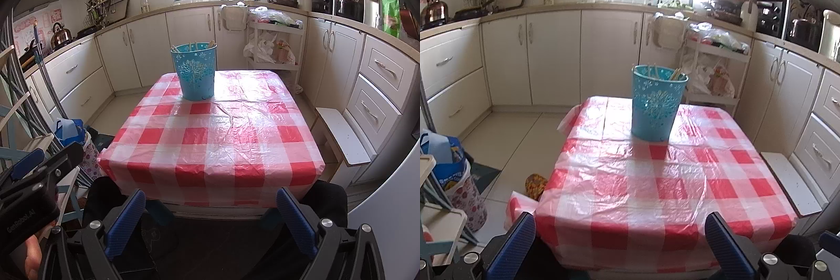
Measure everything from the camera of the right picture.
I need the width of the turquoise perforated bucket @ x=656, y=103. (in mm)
113 mm.

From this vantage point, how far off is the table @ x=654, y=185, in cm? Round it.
40 cm.

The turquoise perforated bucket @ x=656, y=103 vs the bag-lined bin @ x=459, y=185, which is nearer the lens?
The turquoise perforated bucket.

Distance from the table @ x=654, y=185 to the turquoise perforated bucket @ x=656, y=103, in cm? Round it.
18 cm.

